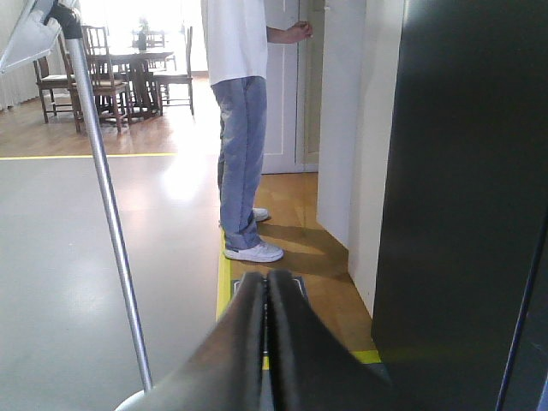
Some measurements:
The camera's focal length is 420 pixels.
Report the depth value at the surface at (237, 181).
around 185 cm
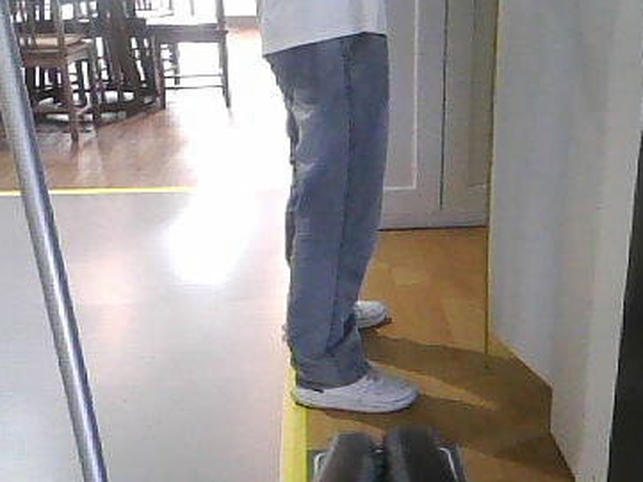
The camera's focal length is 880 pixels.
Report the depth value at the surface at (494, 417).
around 190 cm
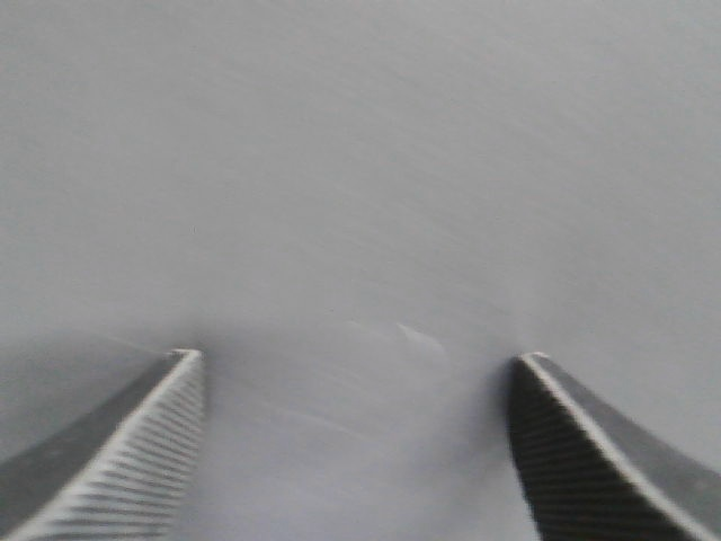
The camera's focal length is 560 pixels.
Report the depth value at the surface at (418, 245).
around 11 cm
